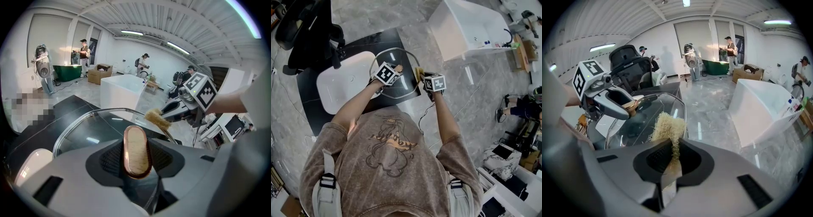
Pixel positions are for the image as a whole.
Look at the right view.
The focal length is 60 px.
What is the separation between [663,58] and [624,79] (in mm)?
3110

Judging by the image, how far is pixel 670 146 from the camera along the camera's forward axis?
3.52 inches

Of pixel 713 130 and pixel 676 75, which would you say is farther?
pixel 676 75

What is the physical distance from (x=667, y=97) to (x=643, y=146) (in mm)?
213

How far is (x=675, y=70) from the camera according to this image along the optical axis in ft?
9.847

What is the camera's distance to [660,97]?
275mm

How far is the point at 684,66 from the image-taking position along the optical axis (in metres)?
2.510

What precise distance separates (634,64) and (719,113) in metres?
1.379

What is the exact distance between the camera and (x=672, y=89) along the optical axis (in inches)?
12.62

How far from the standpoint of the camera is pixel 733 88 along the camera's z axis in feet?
4.633

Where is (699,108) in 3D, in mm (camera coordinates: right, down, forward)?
(435, 37, 1193)

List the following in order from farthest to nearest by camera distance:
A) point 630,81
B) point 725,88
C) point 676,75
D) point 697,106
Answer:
point 676,75, point 725,88, point 697,106, point 630,81

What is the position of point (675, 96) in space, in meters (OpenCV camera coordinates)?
(-0.006, -0.036, 0.232)

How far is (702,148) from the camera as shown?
65 millimetres

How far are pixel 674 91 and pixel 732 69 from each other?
3382mm

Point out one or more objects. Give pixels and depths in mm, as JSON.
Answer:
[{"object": "scrubber", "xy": [667, 127], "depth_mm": 105}]

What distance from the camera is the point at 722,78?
6.618ft

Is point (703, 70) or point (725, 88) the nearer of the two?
point (725, 88)
